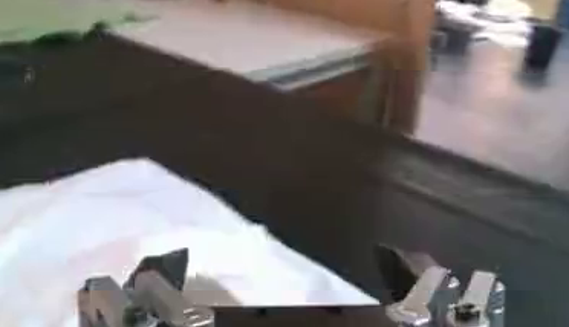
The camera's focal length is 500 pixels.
Question: How far from the camera would you say the spot at (225, 184) is? Answer in centimetres.
Answer: 45.9

Question: Measure how far the spot at (0, 278) and the spot at (528, 66) are from each other. Answer in centimetres.
Answer: 513.5

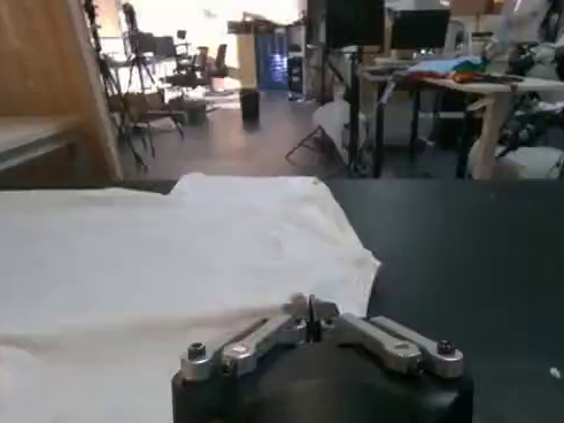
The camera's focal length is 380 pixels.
Question: How far from the camera would you say the spot at (468, 131) is? Answer in centimetres.
Answer: 210.6

Question: Measure how far the spot at (438, 79) and the spot at (378, 191) are from each other. Answer in centimetres.
Answer: 133.7

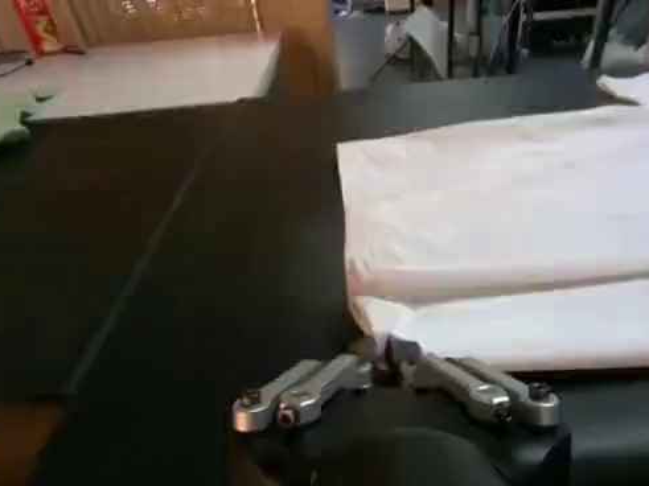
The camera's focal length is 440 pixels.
Question: How far from the camera would you say the spot at (151, 429) is? Answer in centimetres.
Answer: 25.0

Question: Measure how far the spot at (620, 382) and the spot at (20, 225) are from each other. Answer in centimetres.
Answer: 52.4

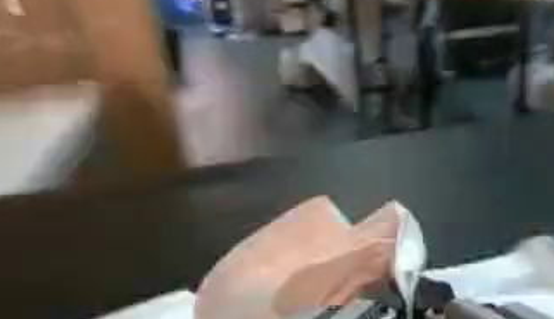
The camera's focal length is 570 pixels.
Question: How far from the camera would you say the spot at (123, 119) is? Answer in centimetres.
Answer: 118.6

Question: Measure how far the spot at (123, 119) and the spot at (484, 95) are from each other. Answer in centimetres.
Answer: 278.4

